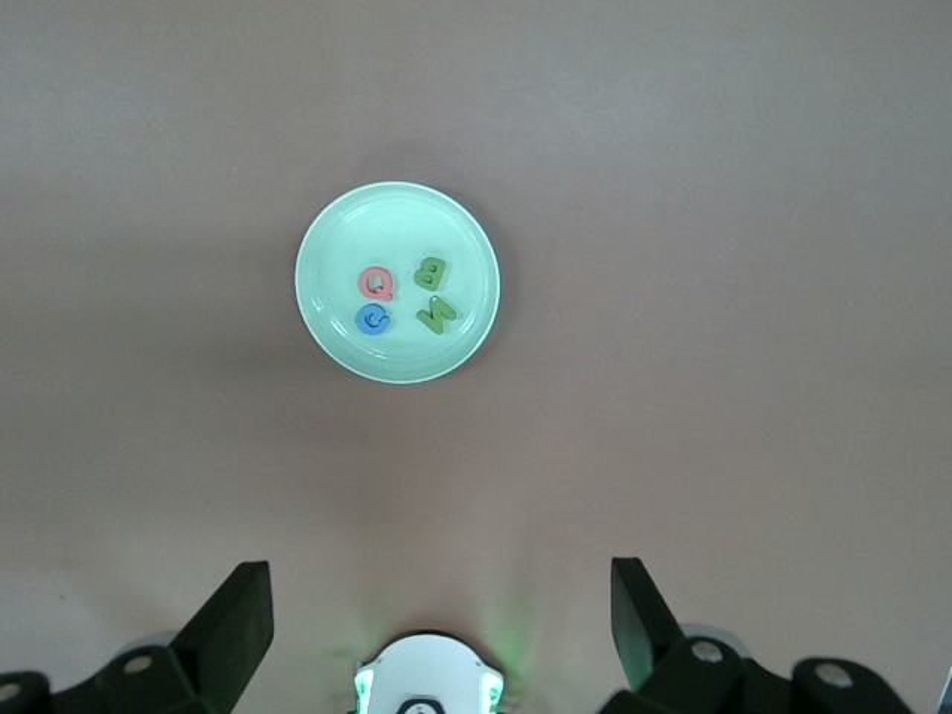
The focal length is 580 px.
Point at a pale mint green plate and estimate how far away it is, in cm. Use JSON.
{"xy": [405, 229], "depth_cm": 56.4}
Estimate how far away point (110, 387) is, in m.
0.622
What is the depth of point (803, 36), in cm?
50.9
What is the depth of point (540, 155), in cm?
54.3
